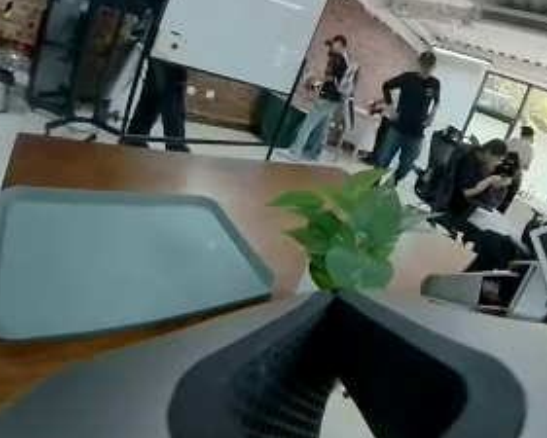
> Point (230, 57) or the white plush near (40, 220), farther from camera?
not in frame
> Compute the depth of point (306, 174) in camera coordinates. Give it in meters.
roughly 0.95 m
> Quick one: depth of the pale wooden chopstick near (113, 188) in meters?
not in frame
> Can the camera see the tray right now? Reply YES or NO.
YES
